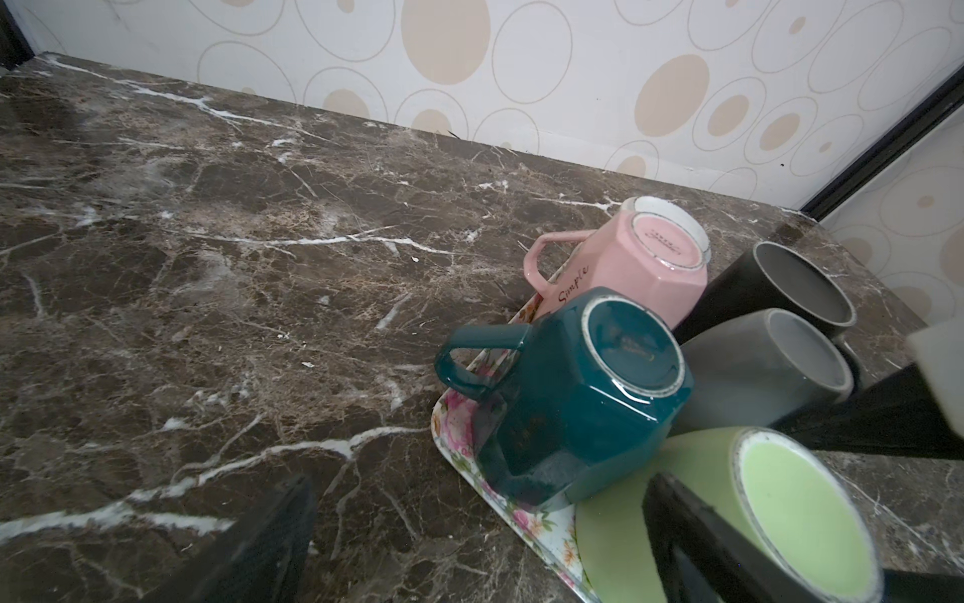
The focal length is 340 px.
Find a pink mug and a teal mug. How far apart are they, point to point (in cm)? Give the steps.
Pink mug: pixel (640, 256), depth ~ 18.7 cm
Teal mug: pixel (574, 417), depth ~ 14.0 cm
Difference in the image plane ~ 8.5 cm
Depth difference = 18.7 - 14.0 = 4.7 cm
Total distance = sqrt(difference in the image plane**2 + depth difference**2) = sqrt(8.5**2 + 4.7**2) = 9.7 cm
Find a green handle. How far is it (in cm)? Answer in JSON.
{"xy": [457, 382], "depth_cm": 19.1}
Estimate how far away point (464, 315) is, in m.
0.276
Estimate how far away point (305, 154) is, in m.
0.344
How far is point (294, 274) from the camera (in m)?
0.257
